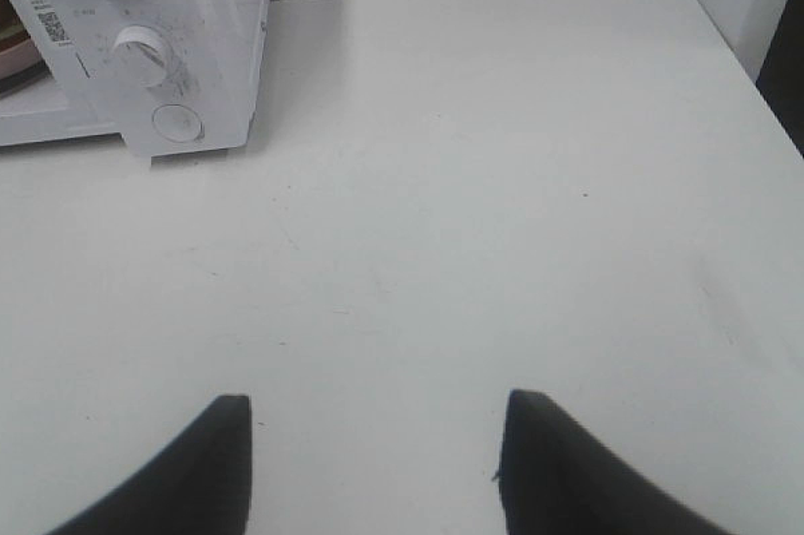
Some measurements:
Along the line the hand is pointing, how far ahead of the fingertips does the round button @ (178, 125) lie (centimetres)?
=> 41.6 centimetres
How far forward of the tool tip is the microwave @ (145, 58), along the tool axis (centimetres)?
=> 36.8 centimetres
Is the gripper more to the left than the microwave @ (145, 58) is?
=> nope
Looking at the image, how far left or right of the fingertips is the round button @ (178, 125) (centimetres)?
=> 14.1 centimetres to the left
